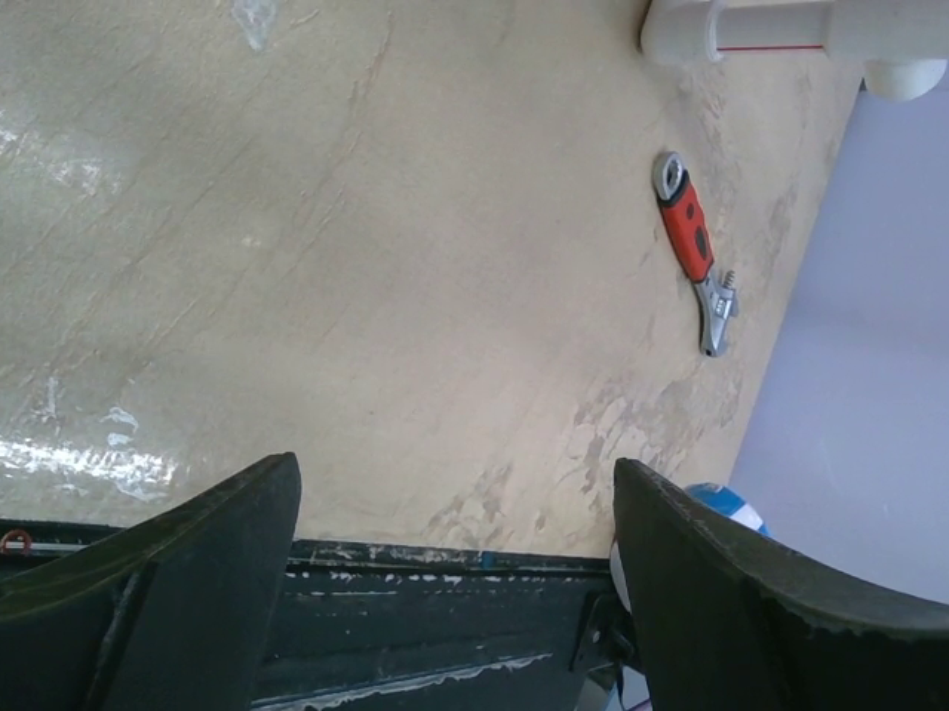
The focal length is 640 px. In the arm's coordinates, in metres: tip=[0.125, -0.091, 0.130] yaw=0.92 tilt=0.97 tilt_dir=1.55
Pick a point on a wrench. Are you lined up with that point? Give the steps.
Wrench: at (672, 181)
Spot straight below the gripper: (188, 347)
Offset right in the image ≈ 0.369 m
Offset up in the image ≈ 0.042 m
Image right, in the arm's axes = (cos(yaw), sin(yaw)) = (cos(0.92), sin(0.92)) = (0.606, 0.796)
Image up, in the arm's axes = (-sin(yaw), cos(yaw)) = (-0.796, 0.606)
Move = offset right × image right + offset up × image up = 0.369 × (0.606, 0.796) + 0.042 × (-0.796, 0.606) = (0.190, 0.319) m
Target = tip + move = (0.125, -0.091) + (0.190, 0.319) = (0.315, 0.228) m
Length of the move = √(0.190² + 0.319²) = 0.371 m
Lined up (within 0.02 m)? 0.371 ≥ 0.02, so no
